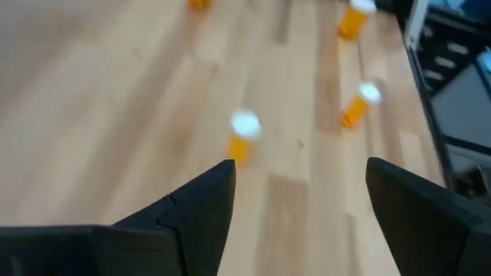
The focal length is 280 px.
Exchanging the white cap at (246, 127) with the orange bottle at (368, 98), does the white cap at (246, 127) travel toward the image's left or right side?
Right.
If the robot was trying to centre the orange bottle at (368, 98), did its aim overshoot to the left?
Yes.
